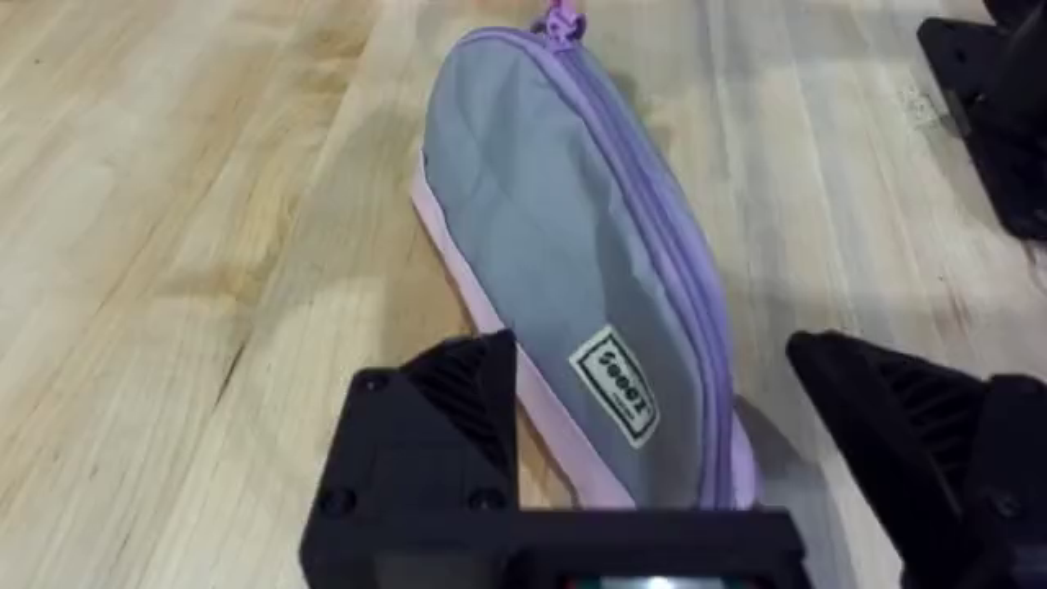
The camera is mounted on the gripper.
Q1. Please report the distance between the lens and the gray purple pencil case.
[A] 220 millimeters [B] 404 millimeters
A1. [A]

